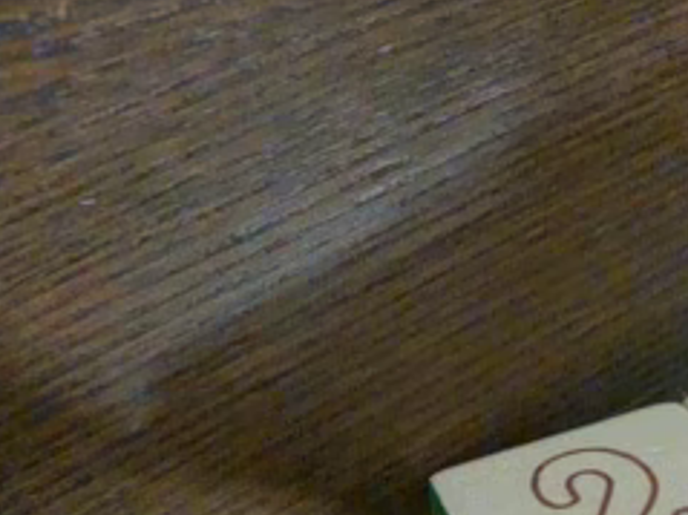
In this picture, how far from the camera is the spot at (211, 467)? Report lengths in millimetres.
89 mm
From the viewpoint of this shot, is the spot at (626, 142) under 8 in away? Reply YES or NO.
YES
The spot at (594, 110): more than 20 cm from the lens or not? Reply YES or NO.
NO
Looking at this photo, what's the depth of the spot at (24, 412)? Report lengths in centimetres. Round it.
8 cm
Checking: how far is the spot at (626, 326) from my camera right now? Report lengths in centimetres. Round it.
11 cm
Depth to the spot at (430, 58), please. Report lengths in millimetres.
87 mm
